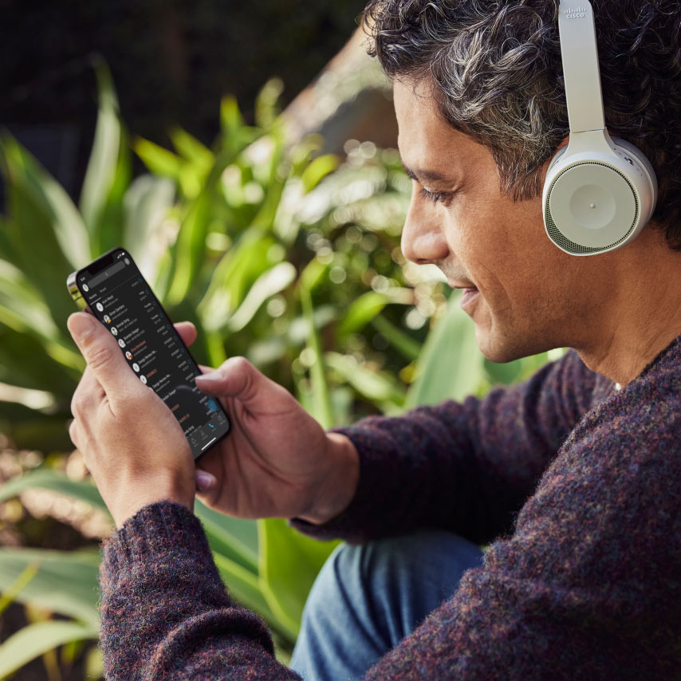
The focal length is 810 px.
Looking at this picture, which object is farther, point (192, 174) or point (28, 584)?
point (192, 174)

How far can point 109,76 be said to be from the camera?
4559 millimetres

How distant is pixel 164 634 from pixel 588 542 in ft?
0.99

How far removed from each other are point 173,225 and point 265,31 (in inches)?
123

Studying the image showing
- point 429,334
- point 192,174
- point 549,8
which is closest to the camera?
point 549,8

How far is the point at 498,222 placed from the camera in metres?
0.61

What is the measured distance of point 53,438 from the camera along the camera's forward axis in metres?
1.73

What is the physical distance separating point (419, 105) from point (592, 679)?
16.4 inches

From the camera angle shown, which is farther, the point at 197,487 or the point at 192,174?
the point at 192,174

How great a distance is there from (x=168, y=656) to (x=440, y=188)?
0.40 meters

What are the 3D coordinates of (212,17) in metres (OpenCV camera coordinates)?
(-0.75, -1.88, 4.73)

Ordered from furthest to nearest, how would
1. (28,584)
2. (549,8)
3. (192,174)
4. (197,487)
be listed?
(192,174)
(28,584)
(197,487)
(549,8)

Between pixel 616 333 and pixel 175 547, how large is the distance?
0.38 m

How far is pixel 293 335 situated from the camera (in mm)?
1722

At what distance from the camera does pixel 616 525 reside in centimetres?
48

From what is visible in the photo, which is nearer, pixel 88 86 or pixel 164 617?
pixel 164 617

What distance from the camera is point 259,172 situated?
229 centimetres

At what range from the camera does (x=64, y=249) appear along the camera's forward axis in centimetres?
176

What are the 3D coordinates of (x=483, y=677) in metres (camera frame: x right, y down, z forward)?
(0.09, 0.20, 0.48)

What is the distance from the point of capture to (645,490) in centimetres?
48

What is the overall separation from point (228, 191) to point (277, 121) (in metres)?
0.32

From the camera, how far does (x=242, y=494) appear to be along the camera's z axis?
83 cm

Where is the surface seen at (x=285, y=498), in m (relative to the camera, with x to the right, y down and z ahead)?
(-0.06, 0.16, 0.83)
